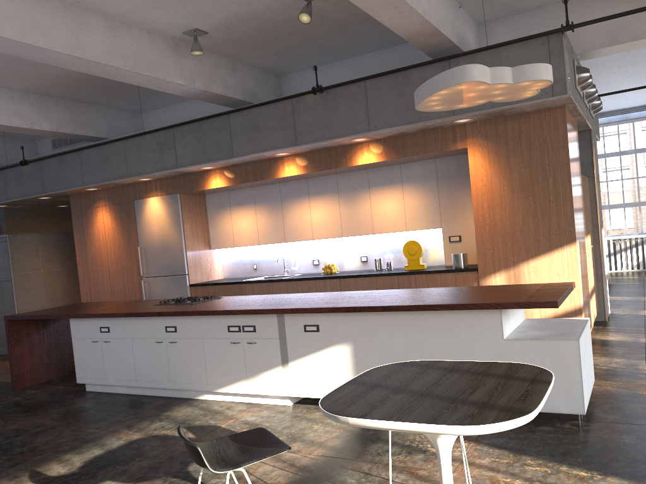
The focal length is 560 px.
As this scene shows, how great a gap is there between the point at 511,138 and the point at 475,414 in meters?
4.90

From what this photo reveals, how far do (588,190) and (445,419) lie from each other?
22.3 feet

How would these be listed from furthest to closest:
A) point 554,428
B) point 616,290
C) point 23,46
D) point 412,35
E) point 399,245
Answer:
point 616,290, point 399,245, point 412,35, point 23,46, point 554,428

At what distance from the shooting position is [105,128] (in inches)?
349

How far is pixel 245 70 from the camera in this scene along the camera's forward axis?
7.45 metres

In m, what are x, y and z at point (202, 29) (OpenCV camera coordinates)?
(-1.59, -2.47, 6.14)

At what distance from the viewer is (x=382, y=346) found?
4765 millimetres

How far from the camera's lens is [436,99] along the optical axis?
481 cm

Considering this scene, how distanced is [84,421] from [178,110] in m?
5.44

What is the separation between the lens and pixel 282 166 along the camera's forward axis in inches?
300

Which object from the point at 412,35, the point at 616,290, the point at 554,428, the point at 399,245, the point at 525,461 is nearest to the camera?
the point at 525,461

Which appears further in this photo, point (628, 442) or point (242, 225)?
point (242, 225)

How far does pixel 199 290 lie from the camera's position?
848cm

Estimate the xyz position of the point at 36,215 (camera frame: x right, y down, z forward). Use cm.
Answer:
(-584, -74, 1053)

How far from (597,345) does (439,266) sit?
2074 millimetres

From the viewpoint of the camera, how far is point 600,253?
25.9 feet

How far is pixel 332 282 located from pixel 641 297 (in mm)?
5807

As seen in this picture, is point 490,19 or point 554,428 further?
point 490,19

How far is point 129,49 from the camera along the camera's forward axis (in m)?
5.75

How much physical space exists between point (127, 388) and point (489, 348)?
422 cm

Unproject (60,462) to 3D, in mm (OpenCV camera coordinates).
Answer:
(-2261, 1645, 4412)

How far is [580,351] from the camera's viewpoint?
4052 millimetres
